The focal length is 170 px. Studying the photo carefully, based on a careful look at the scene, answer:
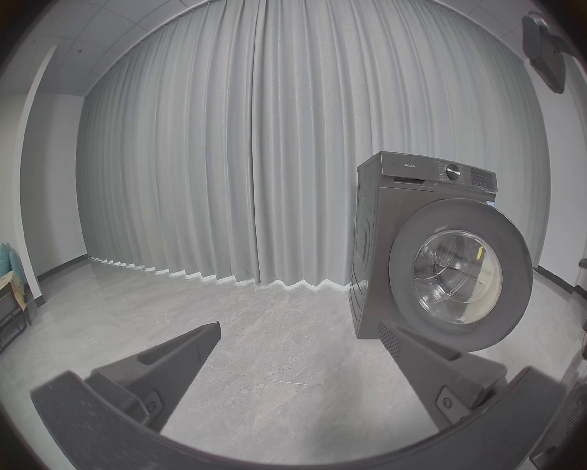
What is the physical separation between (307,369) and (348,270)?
2.321 feet

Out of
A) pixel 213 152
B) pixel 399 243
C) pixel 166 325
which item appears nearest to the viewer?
pixel 399 243

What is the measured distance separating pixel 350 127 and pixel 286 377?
1.35 m

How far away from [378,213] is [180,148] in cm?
142.8

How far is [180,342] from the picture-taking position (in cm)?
6.4

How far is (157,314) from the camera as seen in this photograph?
853 mm

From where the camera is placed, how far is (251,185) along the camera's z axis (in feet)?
3.46

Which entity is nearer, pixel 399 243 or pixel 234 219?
pixel 399 243

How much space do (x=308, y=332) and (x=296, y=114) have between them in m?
1.30

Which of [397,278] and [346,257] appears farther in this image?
[346,257]

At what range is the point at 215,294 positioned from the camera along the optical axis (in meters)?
1.13

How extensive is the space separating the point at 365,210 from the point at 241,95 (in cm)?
111.1

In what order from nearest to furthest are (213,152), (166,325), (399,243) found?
(399,243), (166,325), (213,152)

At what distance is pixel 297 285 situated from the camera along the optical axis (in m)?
1.25

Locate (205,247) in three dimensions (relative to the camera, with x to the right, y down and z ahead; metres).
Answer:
(-0.714, 0.101, 1.258)

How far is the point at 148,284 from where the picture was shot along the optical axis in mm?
1184

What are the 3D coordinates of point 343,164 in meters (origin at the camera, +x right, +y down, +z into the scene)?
(0.309, -0.442, 0.980)

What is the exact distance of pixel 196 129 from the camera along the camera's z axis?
101.3cm

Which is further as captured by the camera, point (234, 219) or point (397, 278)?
point (234, 219)

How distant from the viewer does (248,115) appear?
0.94 metres

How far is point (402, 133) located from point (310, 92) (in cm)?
63.8

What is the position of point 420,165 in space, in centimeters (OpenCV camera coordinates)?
(43.9, -24.4, 46.9)

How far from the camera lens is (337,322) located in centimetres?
85.4
